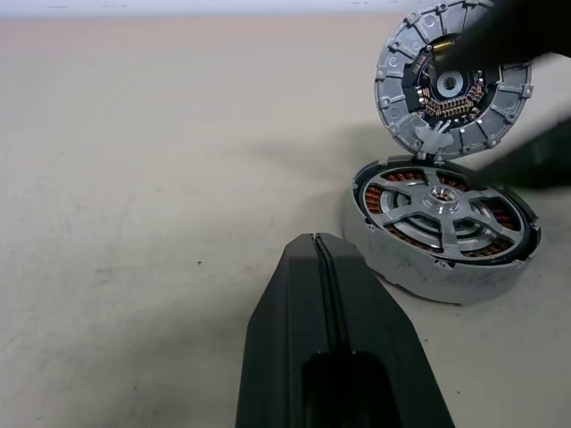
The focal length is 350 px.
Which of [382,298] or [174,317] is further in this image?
[174,317]

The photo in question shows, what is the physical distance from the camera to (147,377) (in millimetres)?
117

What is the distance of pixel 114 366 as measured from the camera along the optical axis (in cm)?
12.0

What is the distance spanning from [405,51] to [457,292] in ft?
0.380

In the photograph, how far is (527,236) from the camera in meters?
0.150

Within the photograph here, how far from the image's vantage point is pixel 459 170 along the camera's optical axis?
18.4 centimetres

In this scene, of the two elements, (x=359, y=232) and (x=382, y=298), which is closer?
(x=382, y=298)

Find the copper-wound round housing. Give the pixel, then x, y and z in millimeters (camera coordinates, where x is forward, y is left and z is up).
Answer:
[443,233], at (148, -70, -7)

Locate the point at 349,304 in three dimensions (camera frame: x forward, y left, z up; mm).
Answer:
(65, -13, -17)

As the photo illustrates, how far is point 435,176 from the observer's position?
18.0 cm

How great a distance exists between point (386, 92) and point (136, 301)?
0.154 m

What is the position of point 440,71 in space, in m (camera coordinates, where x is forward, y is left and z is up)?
(0.166, -0.077, 0.070)

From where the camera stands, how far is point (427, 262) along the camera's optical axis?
0.139m

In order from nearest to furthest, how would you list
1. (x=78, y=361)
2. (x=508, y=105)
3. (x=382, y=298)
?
(x=382, y=298), (x=78, y=361), (x=508, y=105)

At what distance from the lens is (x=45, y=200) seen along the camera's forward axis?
19.0cm

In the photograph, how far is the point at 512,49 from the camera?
0.135 meters

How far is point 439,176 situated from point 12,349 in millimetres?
201

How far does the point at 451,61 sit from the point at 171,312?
0.500 ft
